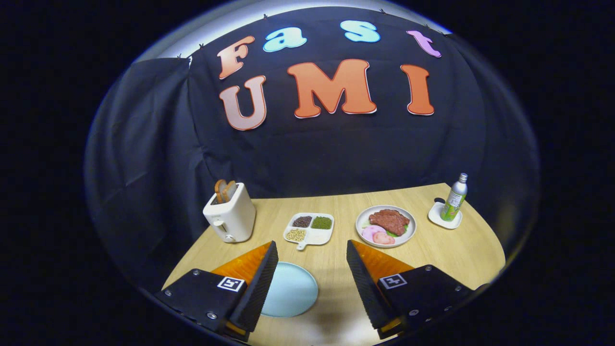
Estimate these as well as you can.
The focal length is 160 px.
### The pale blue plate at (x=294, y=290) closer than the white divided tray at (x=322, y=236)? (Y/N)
Y

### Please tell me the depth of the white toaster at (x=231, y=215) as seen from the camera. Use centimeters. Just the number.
44.9

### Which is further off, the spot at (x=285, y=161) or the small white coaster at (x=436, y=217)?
spot at (x=285, y=161)

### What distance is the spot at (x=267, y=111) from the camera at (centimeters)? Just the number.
67.8

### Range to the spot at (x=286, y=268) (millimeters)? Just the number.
364

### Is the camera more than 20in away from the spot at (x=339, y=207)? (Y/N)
Y

